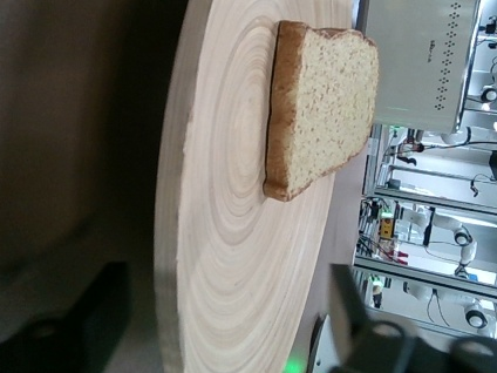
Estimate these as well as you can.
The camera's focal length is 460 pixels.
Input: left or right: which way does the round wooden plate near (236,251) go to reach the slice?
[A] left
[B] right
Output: B
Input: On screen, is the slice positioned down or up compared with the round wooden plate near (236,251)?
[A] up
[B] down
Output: A
